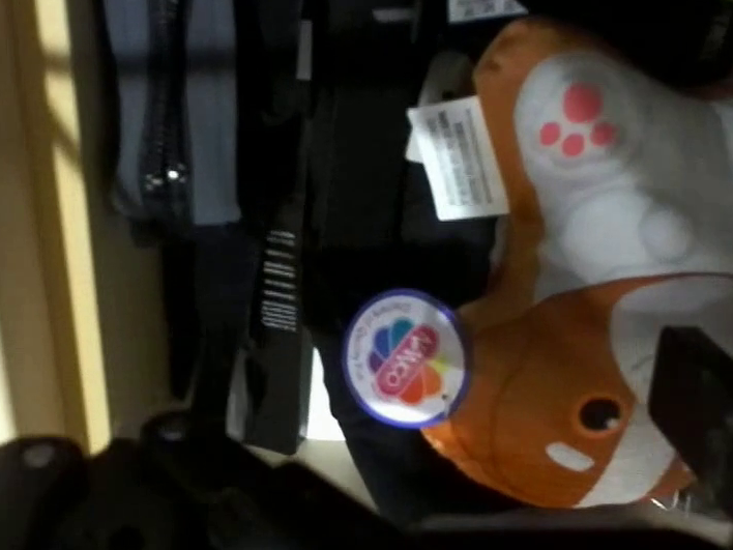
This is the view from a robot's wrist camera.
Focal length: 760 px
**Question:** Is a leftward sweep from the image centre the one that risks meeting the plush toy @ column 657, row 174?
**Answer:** no

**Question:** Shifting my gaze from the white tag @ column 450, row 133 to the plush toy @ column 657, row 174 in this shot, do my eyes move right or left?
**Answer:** right

